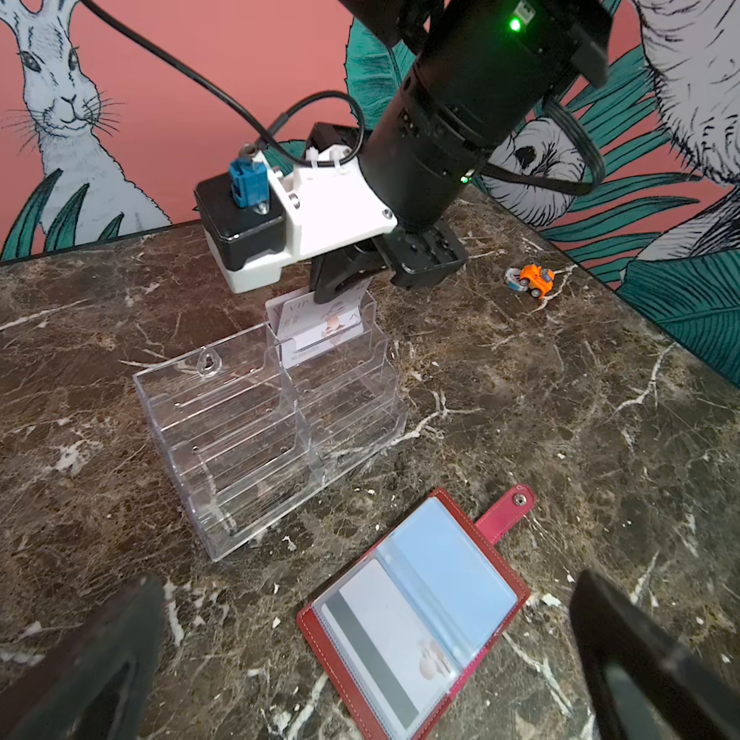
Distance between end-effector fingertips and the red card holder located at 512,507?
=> 302 mm
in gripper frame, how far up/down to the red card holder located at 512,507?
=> 182 mm down
